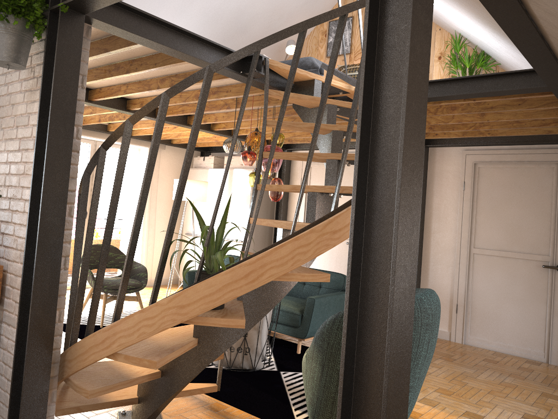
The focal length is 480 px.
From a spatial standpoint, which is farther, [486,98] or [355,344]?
[486,98]

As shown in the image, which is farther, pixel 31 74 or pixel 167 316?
pixel 31 74

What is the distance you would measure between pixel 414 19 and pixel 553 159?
190 inches

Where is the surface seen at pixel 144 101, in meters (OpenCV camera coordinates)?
(-1.44, -0.93, 5.14)

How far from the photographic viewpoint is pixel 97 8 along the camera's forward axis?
8.05ft

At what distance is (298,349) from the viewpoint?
4.78m

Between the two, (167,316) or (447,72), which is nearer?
(167,316)

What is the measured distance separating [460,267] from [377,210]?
16.3 ft

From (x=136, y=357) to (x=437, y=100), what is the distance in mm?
2872

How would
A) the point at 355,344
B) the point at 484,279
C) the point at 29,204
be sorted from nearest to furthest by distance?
the point at 355,344, the point at 29,204, the point at 484,279

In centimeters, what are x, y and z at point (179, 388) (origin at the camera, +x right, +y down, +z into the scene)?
(-56, 112, 271)

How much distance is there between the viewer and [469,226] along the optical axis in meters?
5.76

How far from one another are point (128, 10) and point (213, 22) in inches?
152

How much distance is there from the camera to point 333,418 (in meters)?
3.01

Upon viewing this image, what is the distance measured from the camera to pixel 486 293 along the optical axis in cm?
559

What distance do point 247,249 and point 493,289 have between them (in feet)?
14.1

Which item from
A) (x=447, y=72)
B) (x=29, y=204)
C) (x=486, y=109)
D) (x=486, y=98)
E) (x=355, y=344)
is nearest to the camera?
(x=355, y=344)

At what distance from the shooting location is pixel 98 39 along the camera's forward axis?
134 inches

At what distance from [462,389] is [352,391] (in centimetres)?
336

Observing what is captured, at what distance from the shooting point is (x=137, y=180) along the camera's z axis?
7682 mm

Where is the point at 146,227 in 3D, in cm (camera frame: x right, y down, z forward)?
(-214, 62, 781)

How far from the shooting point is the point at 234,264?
7.44 ft

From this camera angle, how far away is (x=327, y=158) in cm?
313
